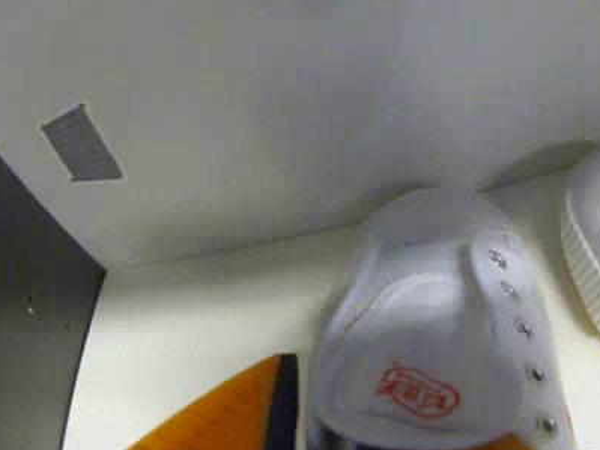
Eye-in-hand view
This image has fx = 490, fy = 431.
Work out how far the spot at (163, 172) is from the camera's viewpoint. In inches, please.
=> ~8.4 inches
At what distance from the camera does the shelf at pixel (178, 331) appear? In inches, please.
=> ~9.4 inches
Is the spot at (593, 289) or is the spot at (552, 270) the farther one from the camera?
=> the spot at (552, 270)
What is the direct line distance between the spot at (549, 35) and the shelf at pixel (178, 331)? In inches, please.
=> ~9.1 inches
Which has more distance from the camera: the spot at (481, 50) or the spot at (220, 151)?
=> the spot at (220, 151)
